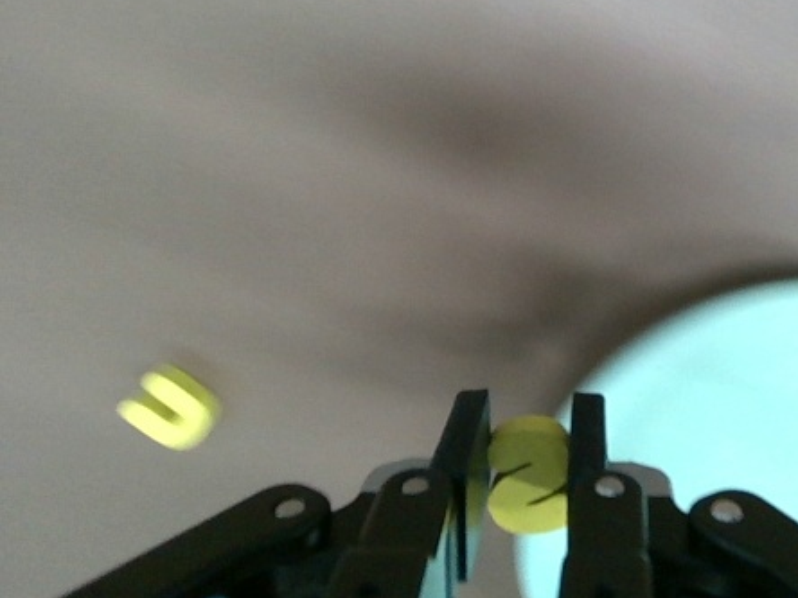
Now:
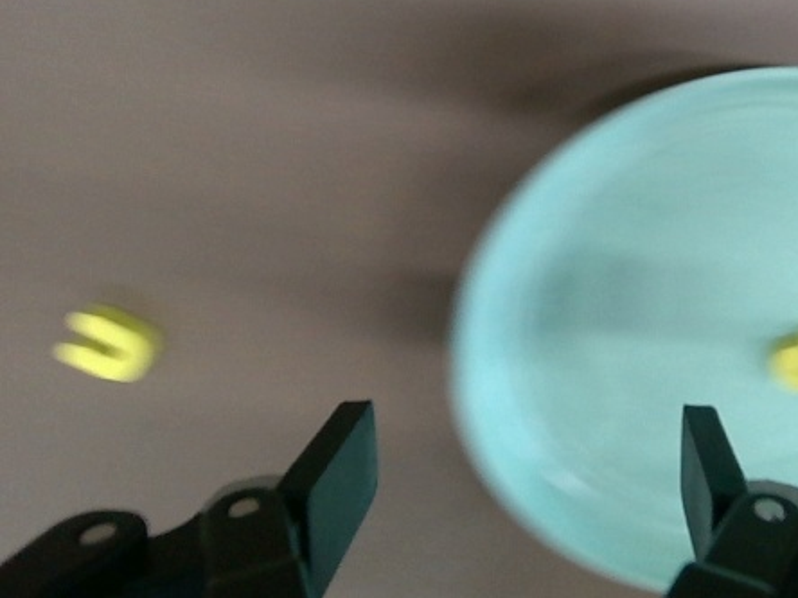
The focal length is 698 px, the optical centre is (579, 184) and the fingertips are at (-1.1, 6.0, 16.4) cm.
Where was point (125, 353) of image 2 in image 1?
[185, 419]
